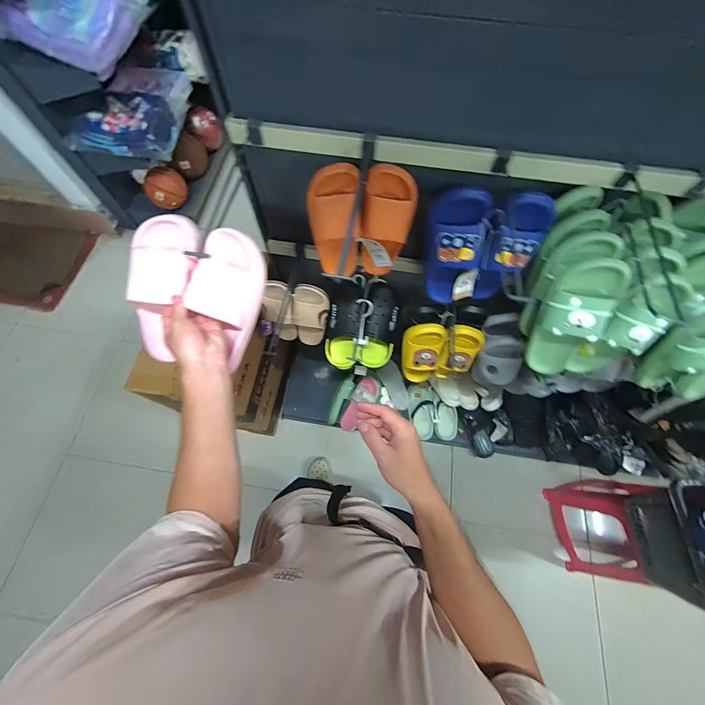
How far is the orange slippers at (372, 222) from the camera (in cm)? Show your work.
Endpoints: (348, 163), (348, 276)
Physical span: about 24.9 cm
Span in pixels = 276 - 163 = 113 px
Focal length: about 320 px
Depth = focal length * physical span / span in pixels = 320 * 24.9 / 113 = 70.5 cm
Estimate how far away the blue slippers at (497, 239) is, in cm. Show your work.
Endpoints: (426, 222), (553, 222)
Physical span: about 26.8 cm
Span in pixels = 553 - 426 = 127 px
Depth = focal length * physical span / span in pixels = 320 * 26.8 / 127 = 67.5 cm
